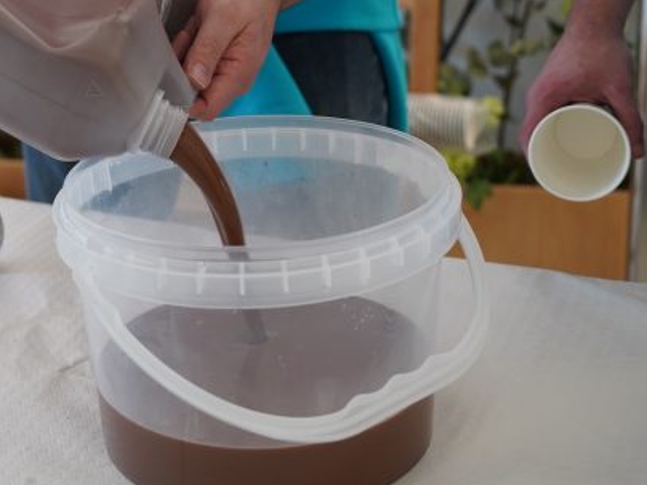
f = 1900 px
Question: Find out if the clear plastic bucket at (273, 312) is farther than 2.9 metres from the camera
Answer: no

